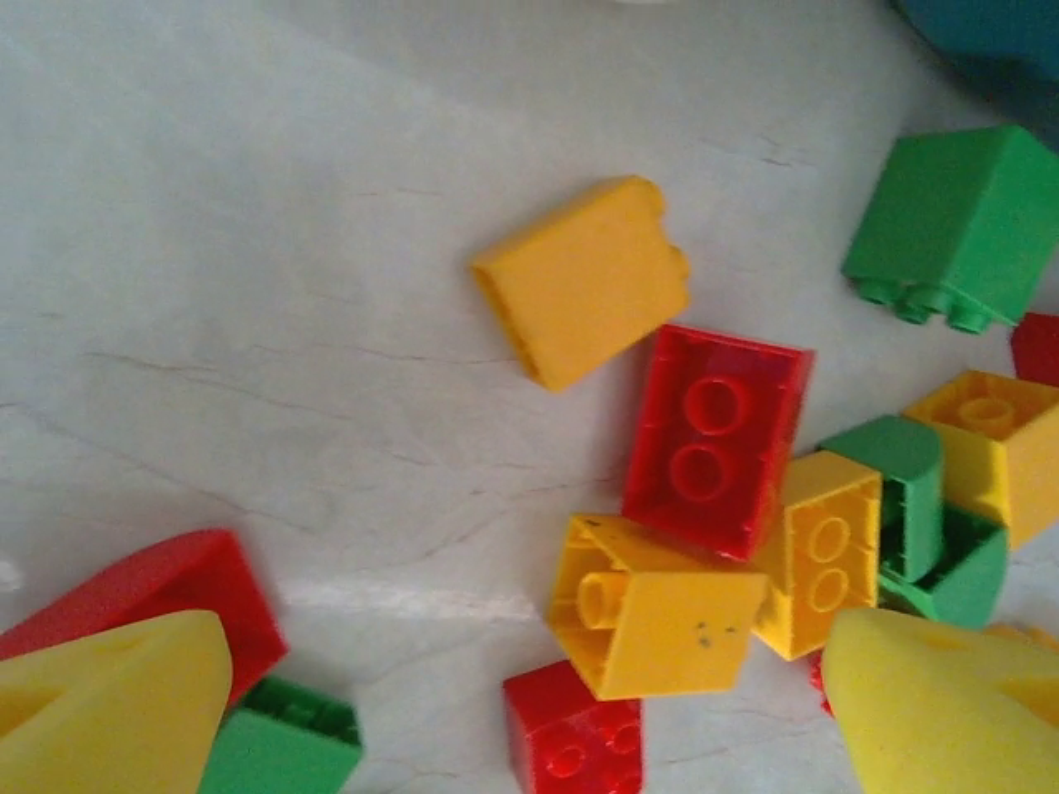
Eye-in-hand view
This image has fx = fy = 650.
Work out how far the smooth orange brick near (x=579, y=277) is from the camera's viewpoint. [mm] 133 mm
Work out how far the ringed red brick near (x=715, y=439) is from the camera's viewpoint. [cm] 14.7 cm
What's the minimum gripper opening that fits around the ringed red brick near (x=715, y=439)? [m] 0.034 m
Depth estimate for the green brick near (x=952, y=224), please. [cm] 15.2 cm
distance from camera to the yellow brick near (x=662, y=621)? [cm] 14.3 cm
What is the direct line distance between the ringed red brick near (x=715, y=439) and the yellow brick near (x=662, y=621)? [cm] 4.2 cm
